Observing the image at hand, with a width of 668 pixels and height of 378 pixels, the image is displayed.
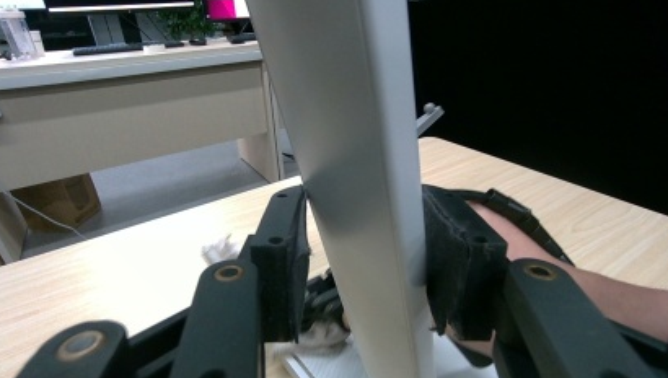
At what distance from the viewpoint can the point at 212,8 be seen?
5.761ft

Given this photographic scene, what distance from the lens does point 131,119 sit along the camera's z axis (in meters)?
1.422

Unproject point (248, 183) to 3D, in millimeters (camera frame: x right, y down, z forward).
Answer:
(-493, -33, 2041)

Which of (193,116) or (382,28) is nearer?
(382,28)

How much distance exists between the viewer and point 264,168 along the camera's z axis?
203.2cm

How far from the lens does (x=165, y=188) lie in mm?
2011

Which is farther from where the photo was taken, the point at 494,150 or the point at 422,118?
the point at 494,150

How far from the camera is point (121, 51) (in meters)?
1.486

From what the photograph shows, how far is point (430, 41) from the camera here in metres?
1.405

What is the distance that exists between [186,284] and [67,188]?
160.5 centimetres

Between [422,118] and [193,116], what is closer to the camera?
[422,118]

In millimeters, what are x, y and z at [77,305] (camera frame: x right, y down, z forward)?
(-255, 116, 348)

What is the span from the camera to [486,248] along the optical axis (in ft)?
0.229

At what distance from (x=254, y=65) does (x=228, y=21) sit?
44.0cm

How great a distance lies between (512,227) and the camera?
20.0 centimetres

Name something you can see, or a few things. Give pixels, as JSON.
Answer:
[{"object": "white post", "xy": [355, 157]}]

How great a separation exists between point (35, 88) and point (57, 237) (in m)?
0.723

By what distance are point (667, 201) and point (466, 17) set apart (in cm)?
84.3
